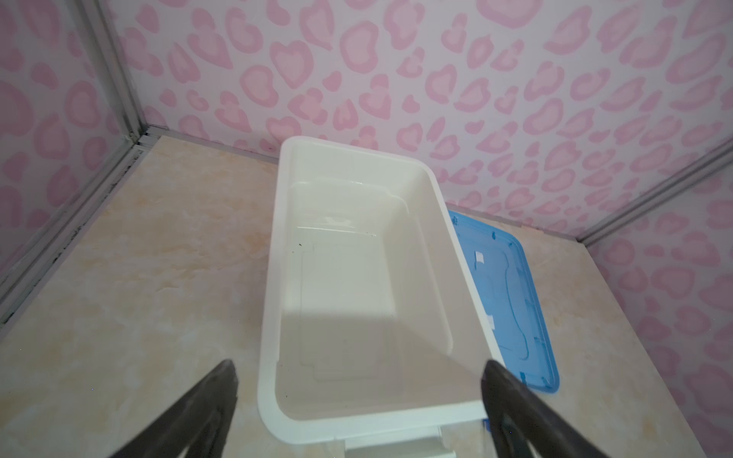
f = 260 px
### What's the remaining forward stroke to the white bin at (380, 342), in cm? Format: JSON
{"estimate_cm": 22.7}

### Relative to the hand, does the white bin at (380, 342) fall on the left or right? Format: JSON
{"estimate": "right"}

